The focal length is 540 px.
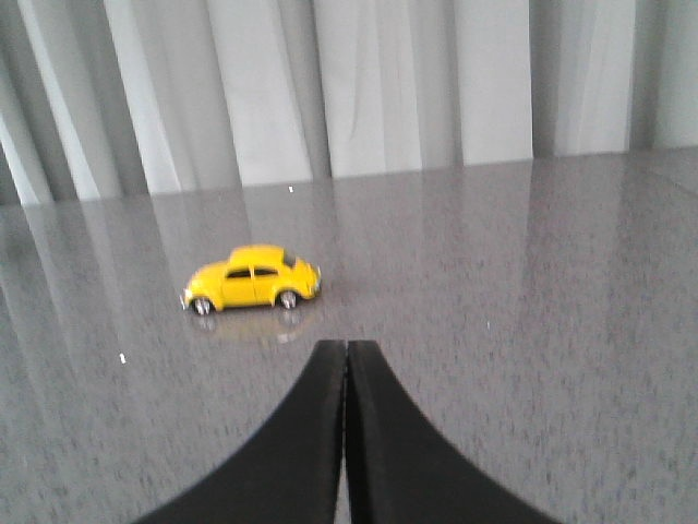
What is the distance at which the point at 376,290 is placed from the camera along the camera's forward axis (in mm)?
435

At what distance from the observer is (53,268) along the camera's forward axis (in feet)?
1.798

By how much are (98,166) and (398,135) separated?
1.395 ft

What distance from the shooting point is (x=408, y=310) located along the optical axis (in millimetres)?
400

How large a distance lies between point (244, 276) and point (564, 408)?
0.798 feet

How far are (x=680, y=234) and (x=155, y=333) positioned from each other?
1.481 feet

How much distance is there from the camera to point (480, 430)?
280mm

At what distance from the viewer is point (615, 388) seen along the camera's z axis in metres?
0.300

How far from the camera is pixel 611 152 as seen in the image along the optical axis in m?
0.738

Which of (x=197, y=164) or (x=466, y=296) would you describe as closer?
(x=466, y=296)

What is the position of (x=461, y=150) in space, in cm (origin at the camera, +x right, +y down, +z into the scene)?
(16.1, -13.7, 74.5)

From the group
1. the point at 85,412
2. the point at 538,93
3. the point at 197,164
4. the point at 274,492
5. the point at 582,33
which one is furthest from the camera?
the point at 197,164

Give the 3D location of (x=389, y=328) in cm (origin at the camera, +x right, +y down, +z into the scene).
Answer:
(3.1, 5.6, 38.0)

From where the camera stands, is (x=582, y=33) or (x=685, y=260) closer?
(x=685, y=260)

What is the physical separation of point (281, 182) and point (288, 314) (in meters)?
0.374

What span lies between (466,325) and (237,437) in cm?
17.0

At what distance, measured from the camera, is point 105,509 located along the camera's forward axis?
0.258m

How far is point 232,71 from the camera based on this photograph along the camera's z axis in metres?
0.710

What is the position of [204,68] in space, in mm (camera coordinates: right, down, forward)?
(-188, -242, 721)

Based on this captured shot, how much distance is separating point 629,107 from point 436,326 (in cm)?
52.6

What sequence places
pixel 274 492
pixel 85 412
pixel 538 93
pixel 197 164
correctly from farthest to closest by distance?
pixel 197 164, pixel 538 93, pixel 85 412, pixel 274 492

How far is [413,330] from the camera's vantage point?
37.6 centimetres

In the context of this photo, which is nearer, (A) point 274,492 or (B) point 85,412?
(A) point 274,492
